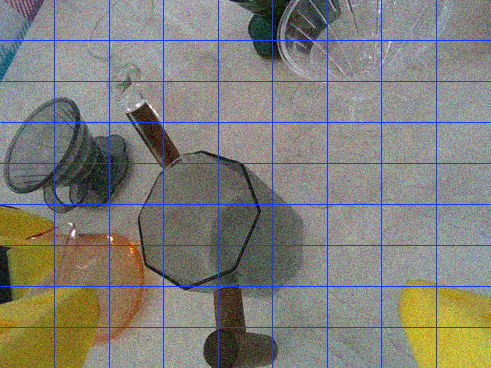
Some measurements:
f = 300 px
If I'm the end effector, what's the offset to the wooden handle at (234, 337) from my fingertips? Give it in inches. 0.2 inches left, then 2.4 inches down, then 1.3 inches forward.
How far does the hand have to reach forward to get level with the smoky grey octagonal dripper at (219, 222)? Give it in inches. About 6.2 inches.
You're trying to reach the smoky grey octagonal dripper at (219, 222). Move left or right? Left.
